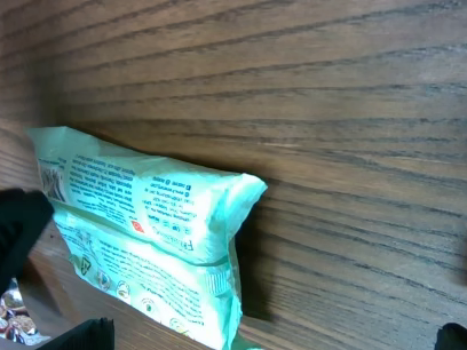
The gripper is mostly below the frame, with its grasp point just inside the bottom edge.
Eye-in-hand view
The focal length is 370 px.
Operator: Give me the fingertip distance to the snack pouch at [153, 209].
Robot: 0.061m
